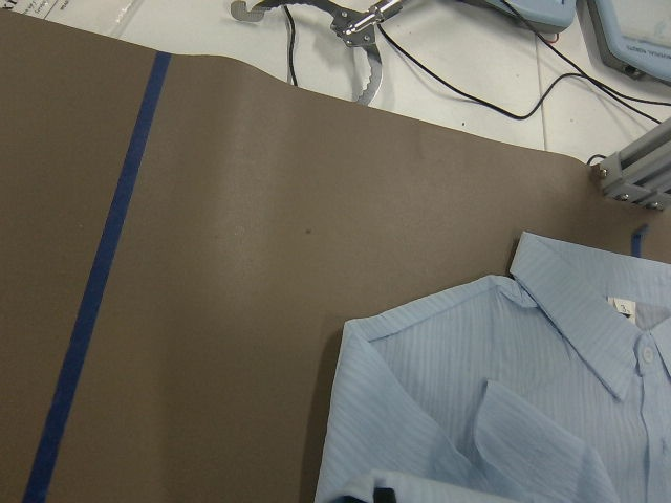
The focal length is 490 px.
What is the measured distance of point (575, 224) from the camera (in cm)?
39.9

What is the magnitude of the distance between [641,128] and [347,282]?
0.525 metres

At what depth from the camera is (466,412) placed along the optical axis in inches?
12.43

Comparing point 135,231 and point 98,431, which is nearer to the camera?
point 98,431

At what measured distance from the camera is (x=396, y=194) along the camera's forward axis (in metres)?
0.361

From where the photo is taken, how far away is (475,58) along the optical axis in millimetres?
590

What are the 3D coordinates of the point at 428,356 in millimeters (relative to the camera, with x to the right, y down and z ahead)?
(61, 68, 322)

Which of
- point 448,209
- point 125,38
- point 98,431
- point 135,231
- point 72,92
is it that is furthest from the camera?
point 125,38

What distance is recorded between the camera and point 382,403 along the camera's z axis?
30.1 centimetres

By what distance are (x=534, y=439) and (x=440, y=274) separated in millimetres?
125

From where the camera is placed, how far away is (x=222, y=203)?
0.319 m

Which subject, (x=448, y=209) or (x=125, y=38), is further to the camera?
(x=125, y=38)

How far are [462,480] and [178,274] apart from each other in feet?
0.704

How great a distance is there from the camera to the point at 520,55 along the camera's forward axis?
61.4 centimetres

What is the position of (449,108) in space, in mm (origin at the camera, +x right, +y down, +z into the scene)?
(128, -165, 552)

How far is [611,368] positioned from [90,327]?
0.353 m

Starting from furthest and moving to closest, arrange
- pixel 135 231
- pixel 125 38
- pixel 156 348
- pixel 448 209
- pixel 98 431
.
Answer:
pixel 125 38 → pixel 448 209 → pixel 135 231 → pixel 156 348 → pixel 98 431

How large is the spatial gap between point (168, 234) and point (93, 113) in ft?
0.317

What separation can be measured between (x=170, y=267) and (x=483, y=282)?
216mm

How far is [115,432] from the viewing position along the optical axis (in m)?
0.257

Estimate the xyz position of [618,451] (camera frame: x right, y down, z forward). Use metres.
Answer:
(0.196, 0.137, 0.337)

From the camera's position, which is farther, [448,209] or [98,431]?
[448,209]

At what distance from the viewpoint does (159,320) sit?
0.929ft
